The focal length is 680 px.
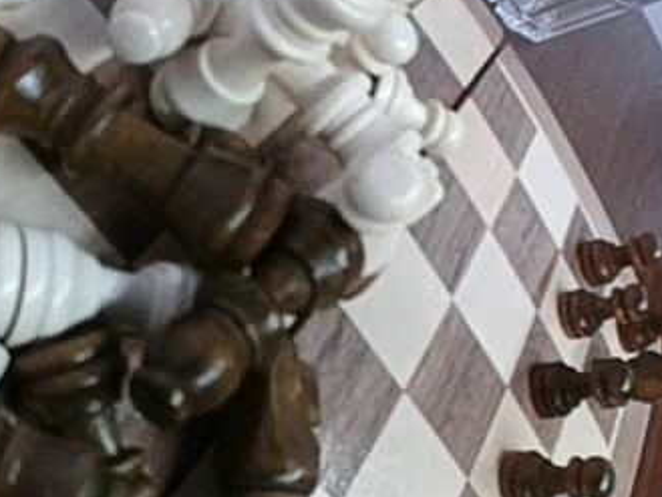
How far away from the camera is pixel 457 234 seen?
170 millimetres

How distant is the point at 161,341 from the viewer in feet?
0.259

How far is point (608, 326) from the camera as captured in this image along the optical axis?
228 millimetres

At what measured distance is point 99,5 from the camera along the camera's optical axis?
115 millimetres

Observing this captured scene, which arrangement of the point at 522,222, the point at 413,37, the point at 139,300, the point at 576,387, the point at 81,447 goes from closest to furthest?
the point at 81,447
the point at 139,300
the point at 413,37
the point at 576,387
the point at 522,222

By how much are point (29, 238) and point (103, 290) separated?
0.013m

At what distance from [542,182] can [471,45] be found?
0.160 ft

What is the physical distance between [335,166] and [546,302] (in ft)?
0.288

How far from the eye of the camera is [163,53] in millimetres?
99

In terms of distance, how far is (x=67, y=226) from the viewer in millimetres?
99

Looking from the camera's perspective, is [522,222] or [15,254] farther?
[522,222]

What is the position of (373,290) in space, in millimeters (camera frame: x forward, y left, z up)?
(142, -9, -9)

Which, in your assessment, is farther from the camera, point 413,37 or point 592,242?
point 592,242

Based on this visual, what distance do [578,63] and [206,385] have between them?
1.107 ft

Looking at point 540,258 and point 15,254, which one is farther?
point 540,258

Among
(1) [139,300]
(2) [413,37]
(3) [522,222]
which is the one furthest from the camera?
(3) [522,222]

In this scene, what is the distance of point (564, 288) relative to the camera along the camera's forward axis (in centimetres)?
20.7

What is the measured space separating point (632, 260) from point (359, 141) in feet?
0.446

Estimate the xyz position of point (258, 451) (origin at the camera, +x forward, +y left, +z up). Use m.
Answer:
(0.092, 0.010, -0.029)

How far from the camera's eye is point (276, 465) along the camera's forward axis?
92 mm

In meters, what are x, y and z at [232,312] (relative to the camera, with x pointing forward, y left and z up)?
(0.085, 0.012, -0.008)

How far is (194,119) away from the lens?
0.368 feet
